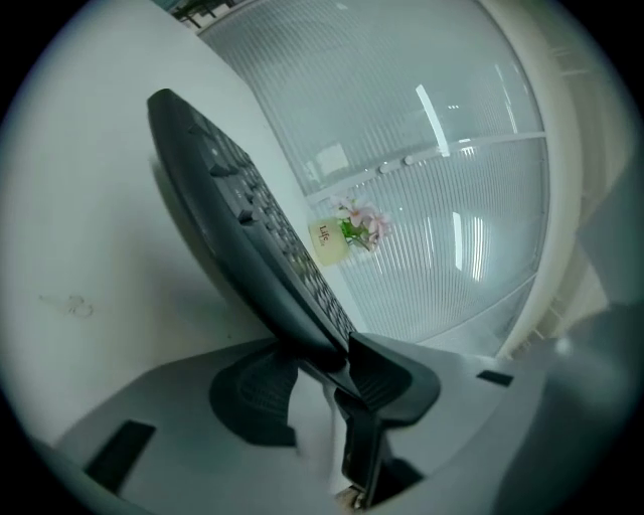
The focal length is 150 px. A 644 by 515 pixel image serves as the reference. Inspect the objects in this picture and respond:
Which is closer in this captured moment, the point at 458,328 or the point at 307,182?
the point at 307,182

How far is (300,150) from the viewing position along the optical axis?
44.7 cm

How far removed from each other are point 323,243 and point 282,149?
1.252 feet

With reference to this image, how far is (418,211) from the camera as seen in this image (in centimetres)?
51.9

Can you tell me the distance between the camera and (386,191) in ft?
1.635

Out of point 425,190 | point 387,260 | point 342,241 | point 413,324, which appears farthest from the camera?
point 413,324

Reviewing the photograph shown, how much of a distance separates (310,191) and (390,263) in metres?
0.435

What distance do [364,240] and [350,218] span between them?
5.9cm

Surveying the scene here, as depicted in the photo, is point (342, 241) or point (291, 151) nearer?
point (342, 241)

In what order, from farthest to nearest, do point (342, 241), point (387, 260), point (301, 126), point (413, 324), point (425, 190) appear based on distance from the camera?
point (413, 324), point (387, 260), point (425, 190), point (301, 126), point (342, 241)

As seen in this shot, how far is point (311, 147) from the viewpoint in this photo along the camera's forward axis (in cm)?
44.3

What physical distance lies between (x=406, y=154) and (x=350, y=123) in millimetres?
218

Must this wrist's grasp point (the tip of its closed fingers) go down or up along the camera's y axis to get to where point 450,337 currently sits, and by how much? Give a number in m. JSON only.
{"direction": "down", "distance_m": 0.521}

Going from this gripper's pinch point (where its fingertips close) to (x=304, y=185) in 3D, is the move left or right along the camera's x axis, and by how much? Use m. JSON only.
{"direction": "left", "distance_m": 0.075}

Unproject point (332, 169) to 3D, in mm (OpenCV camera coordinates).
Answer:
(31, -307, 476)

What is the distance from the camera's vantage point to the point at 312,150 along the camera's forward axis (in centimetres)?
44.8

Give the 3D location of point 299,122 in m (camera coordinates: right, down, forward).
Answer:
(-0.080, -0.457, 0.402)

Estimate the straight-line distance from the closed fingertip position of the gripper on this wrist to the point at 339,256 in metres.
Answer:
0.263

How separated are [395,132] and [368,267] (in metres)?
0.524

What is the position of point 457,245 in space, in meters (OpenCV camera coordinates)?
(0.610, -0.058, 0.557)

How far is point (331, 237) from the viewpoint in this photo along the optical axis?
1.151ft

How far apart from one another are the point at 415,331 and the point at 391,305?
12.57 inches

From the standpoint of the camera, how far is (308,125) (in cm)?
40.7

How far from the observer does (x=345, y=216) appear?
1.103ft

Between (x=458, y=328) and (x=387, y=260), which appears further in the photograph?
(x=458, y=328)

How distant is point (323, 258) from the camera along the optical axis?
0.358 metres

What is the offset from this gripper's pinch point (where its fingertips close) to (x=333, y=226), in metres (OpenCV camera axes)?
(0.016, -0.130, 0.246)
